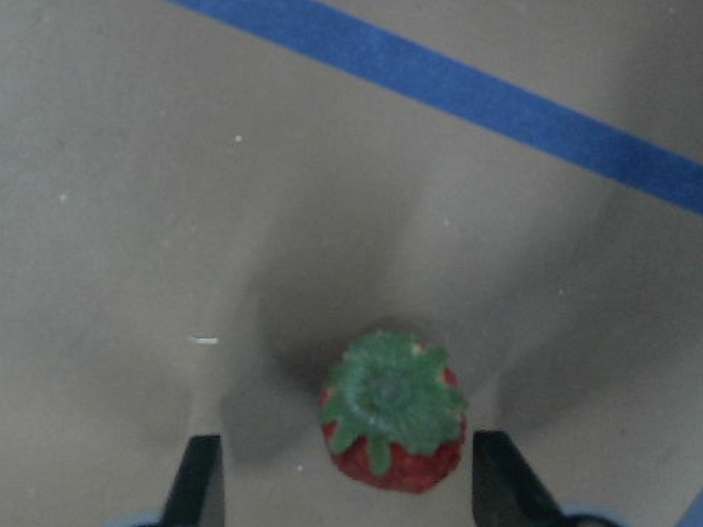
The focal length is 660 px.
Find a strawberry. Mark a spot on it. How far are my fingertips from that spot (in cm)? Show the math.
Where the fingertips would meet: pixel (346, 467), depth ≈ 16.0 cm
Strawberry: pixel (390, 402), depth ≈ 13.9 cm
Forward = object depth − fingertip depth = 13.9 − 16.0 = -2.1 cm
Right of the fingertips ≈ 0.8 cm
Down from the fingertips ≈ -2.2 cm
Distance = √(forward² + right² + down²) = √((-2.1)² + 0.8² + (-2.2)²) = 3.1 cm
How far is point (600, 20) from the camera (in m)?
0.131
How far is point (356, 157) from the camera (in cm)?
13.6
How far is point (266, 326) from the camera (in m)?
0.149
